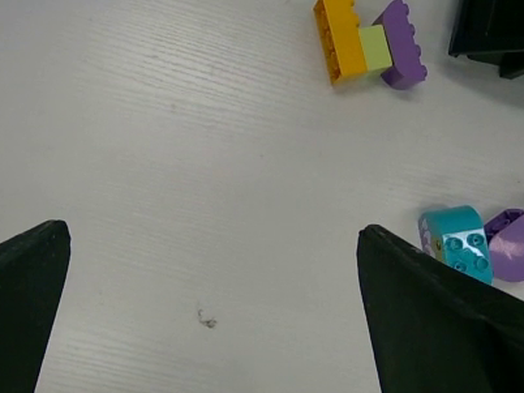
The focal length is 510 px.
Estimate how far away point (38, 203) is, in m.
0.38
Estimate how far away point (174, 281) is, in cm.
38.0
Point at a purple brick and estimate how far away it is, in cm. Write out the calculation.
Pixel: (408, 72)
Edge pixels: (386, 9), (408, 88)
Size in the image = √((408 − 386)² + (88 − 9)²) = 82 px
Real size ≈ 6.0 cm
Depth = focal length × real size / size in the image = 510 × 6.0 / 82 = 37.3 cm
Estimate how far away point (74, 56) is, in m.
0.39
